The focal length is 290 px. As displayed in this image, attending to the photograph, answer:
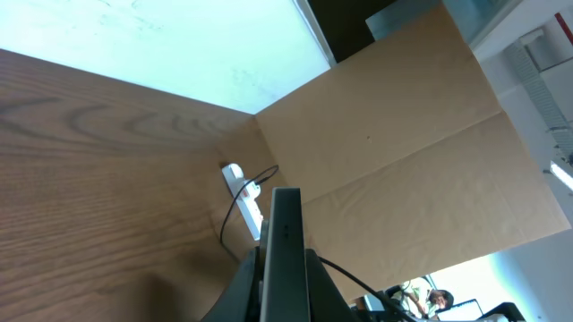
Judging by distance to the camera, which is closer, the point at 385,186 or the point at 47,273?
the point at 47,273

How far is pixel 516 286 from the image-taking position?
136.94 inches

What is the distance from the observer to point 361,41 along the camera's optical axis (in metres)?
1.052

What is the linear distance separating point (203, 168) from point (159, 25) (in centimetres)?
31.9

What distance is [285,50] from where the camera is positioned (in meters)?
0.776

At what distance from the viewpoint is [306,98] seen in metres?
1.103

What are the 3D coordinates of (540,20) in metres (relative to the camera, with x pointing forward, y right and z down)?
(2.660, 2.318, -1.303)

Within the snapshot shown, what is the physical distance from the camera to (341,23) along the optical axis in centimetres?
93.7

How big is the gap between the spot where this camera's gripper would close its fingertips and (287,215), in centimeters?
1.6

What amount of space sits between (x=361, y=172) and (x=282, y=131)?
33.9 cm

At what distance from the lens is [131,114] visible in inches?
21.63

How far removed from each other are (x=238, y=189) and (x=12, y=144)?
1.491ft

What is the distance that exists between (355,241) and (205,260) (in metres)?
0.679

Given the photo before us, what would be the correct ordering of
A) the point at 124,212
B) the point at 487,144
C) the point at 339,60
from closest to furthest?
the point at 124,212 → the point at 487,144 → the point at 339,60

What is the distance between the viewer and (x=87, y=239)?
1.212 ft

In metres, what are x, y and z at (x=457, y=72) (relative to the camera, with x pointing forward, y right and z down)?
(0.931, 0.545, -0.285)

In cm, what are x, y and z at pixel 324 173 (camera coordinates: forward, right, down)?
(110.2, 13.4, 4.5)

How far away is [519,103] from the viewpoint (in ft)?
10.606

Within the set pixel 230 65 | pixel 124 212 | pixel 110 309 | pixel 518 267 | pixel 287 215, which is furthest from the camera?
pixel 518 267

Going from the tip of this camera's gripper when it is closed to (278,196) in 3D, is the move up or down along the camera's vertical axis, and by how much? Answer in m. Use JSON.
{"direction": "up", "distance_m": 0.021}

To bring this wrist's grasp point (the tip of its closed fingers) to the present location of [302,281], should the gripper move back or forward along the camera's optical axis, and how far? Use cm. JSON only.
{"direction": "back", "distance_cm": 2.1}

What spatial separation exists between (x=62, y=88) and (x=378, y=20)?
0.949 metres

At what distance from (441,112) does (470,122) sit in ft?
0.300

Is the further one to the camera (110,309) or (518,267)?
(518,267)

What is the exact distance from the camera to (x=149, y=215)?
1.571ft

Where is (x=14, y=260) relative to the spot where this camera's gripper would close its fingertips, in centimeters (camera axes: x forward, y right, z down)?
(20.0, -28.0, 6.8)

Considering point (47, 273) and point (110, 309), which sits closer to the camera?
point (47, 273)
